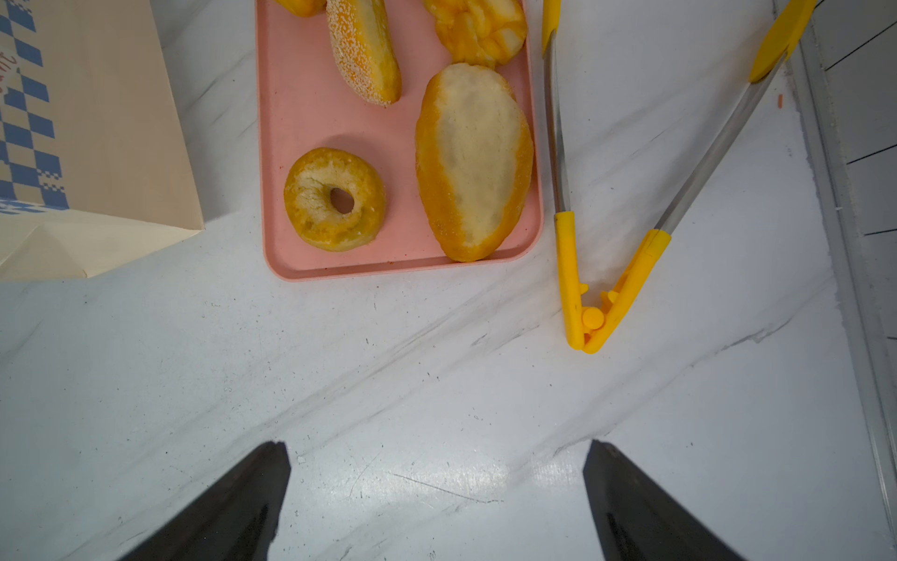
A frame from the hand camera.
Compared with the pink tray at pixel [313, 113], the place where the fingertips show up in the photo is lower.
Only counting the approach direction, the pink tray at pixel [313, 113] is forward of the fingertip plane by 294mm.
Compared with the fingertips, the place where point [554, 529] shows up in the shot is lower.
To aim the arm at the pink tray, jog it 129mm to the left and 87mm up.
